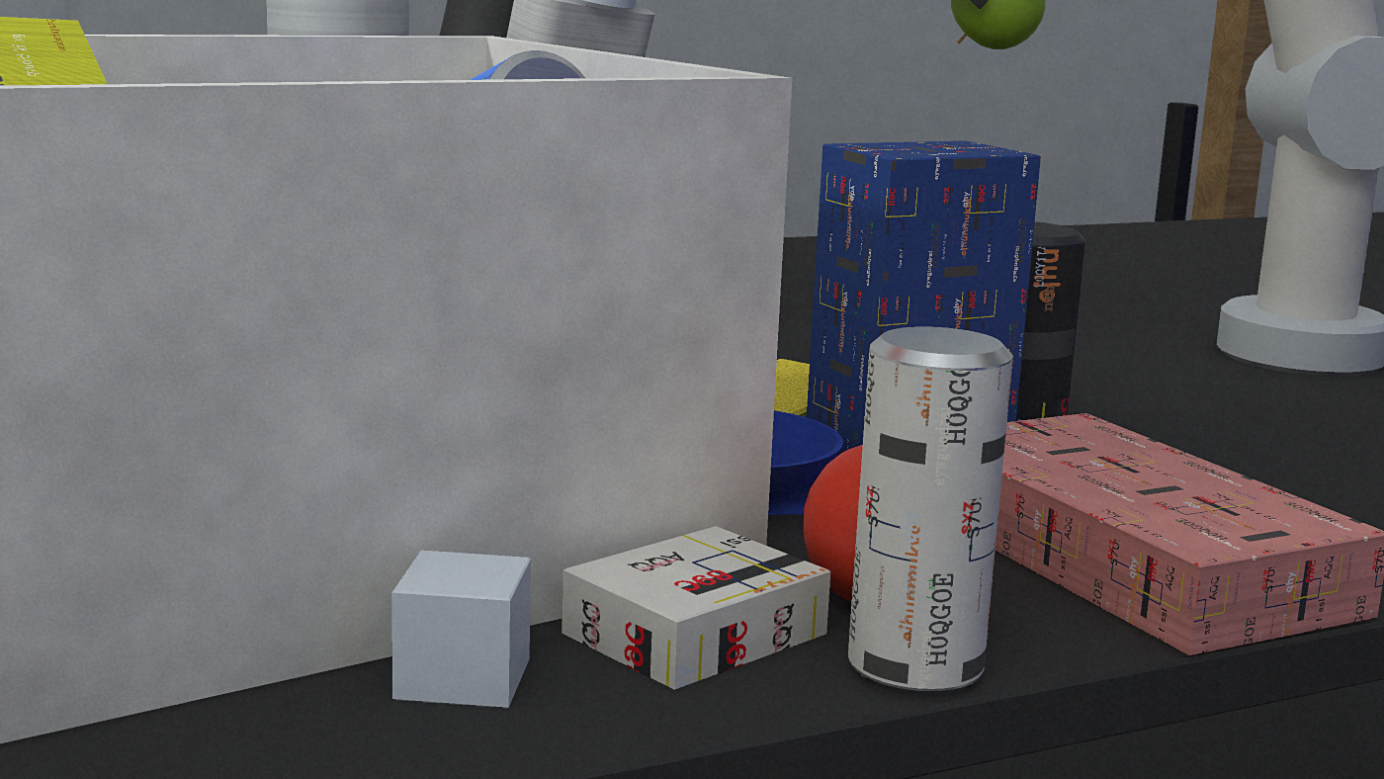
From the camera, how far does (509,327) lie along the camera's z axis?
2.111 feet

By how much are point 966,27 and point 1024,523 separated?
2.083 ft

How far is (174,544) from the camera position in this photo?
1.921ft

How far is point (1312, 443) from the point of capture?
996mm

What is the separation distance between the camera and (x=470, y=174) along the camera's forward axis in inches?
24.34

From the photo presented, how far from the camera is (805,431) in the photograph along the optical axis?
89.2 centimetres

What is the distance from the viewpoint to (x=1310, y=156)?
1.154 metres

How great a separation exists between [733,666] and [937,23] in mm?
3627

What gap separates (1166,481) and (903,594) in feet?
0.692

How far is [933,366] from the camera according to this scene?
0.598m

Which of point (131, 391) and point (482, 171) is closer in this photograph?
point (131, 391)

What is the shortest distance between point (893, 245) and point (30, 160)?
1.434 feet

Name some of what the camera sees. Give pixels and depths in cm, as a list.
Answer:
- box [915, 258]: 84.4 cm

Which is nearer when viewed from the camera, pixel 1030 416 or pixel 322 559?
pixel 322 559

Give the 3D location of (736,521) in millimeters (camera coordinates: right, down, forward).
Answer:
(20, 58, 733)

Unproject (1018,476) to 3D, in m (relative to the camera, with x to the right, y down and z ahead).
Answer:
(0.152, 0.041, 0.772)

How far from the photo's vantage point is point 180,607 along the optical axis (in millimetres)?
592
